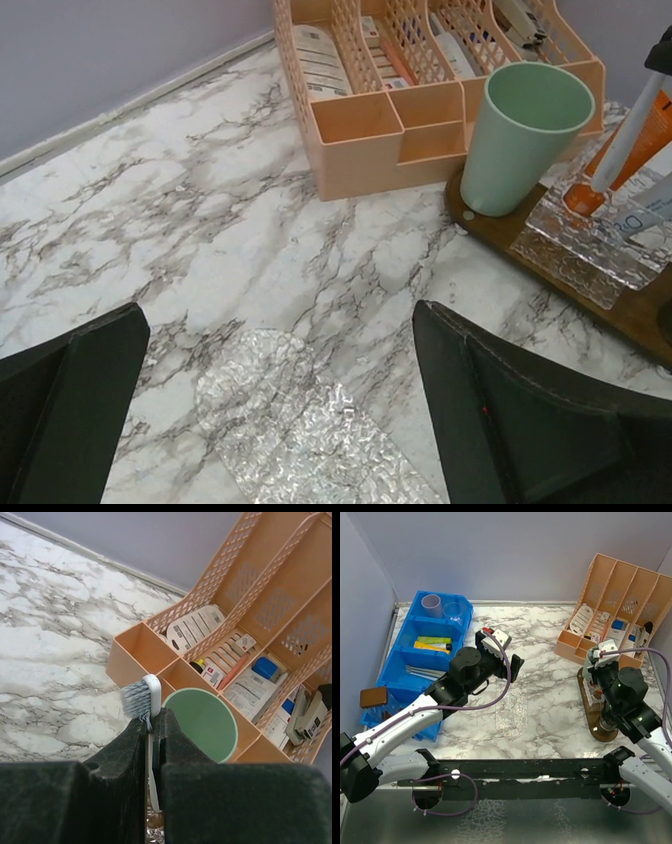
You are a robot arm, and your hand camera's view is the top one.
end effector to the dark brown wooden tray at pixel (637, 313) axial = 13.6 cm
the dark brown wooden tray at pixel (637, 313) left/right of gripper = right
